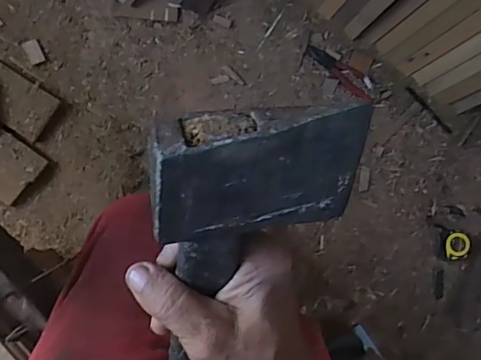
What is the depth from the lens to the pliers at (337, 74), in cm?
116.0
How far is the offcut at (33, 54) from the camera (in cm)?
106.1
